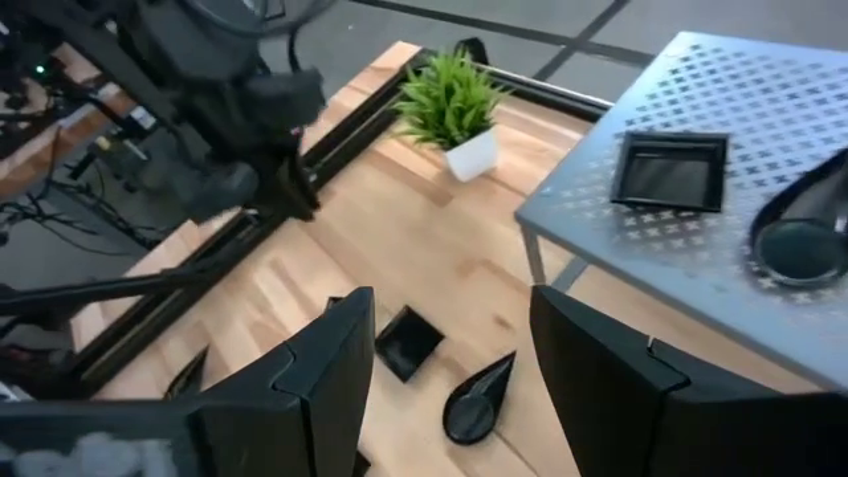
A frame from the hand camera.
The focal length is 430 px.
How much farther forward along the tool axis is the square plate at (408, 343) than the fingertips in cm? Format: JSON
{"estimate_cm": 28.8}
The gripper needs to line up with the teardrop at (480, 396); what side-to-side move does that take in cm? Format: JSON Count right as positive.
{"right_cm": 4.2}
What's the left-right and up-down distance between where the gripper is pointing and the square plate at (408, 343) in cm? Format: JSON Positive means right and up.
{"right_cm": -2.5, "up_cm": -21.0}
